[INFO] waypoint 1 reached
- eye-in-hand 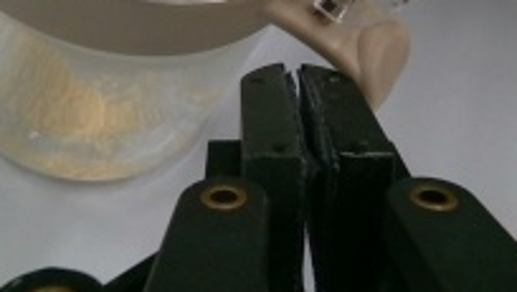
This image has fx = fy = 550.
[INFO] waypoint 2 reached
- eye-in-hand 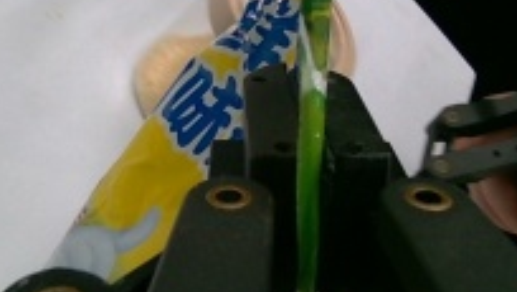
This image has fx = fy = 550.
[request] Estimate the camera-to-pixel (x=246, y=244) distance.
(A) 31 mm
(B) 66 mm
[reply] B
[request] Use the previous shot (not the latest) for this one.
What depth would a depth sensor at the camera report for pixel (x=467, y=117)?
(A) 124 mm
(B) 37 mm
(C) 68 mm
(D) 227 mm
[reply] D
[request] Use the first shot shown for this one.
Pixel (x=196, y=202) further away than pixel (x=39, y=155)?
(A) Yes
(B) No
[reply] B
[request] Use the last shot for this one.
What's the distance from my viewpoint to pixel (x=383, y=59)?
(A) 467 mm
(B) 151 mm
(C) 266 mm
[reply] A
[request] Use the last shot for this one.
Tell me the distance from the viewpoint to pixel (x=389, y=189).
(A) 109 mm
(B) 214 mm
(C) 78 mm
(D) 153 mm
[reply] C
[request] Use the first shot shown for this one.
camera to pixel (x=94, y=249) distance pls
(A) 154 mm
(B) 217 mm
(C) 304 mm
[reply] A
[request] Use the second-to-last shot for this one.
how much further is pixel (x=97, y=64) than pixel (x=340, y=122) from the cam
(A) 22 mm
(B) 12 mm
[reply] A
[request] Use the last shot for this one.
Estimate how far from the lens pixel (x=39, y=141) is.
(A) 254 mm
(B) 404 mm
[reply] A
